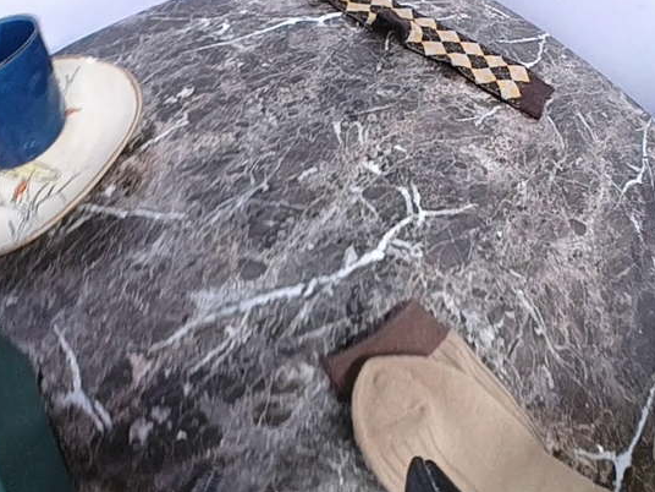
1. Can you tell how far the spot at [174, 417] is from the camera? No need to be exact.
Roughly 19 centimetres from the viewpoint.
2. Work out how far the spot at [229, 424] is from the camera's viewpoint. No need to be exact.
Its depth is about 20 centimetres.
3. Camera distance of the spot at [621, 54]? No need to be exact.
The spot at [621, 54] sits about 43 centimetres away.
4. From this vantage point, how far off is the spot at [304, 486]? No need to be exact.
18 centimetres or so.
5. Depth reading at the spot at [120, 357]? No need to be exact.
I'd estimate 20 centimetres.
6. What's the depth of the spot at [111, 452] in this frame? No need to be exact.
18 centimetres.
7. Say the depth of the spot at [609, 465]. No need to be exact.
The spot at [609, 465] sits about 20 centimetres away.
